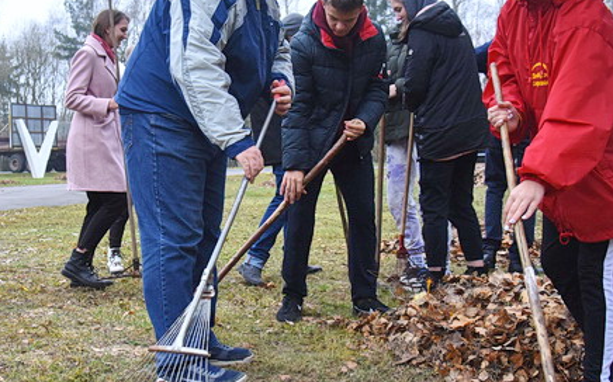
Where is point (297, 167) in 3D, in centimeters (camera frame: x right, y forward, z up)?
(-6, 456, 15)

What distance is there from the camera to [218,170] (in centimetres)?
360

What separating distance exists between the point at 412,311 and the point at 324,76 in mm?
1516

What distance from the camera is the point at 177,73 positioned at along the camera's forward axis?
3.11 meters

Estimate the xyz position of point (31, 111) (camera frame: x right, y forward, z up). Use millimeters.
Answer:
(-13167, 33338, 3781)

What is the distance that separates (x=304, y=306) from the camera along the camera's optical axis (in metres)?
5.07

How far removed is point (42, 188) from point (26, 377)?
1753 centimetres

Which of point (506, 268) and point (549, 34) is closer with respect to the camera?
point (549, 34)

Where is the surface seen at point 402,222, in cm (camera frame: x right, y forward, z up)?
(73, 585, -24)

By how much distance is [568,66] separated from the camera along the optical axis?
291 cm

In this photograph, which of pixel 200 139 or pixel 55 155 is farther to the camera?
pixel 55 155

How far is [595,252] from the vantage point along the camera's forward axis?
311cm

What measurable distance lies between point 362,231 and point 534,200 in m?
2.07

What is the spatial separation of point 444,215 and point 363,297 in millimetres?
915

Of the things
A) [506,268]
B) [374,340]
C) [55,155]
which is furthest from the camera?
[55,155]

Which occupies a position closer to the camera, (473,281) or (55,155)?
(473,281)

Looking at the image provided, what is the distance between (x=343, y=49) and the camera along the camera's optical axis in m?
4.60

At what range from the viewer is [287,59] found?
418cm

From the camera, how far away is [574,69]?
2893 mm

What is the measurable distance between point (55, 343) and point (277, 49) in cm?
211

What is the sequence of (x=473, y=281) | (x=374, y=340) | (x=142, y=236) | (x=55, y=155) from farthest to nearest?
(x=55, y=155)
(x=473, y=281)
(x=374, y=340)
(x=142, y=236)

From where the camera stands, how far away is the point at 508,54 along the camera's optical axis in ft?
11.3

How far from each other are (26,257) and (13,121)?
27.1 meters
